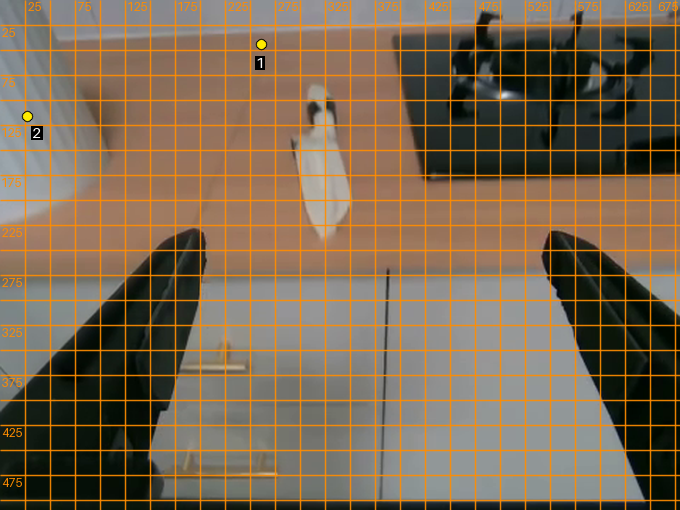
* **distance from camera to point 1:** 0.719 metres
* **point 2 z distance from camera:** 0.359 metres
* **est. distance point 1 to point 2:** 0.439 metres
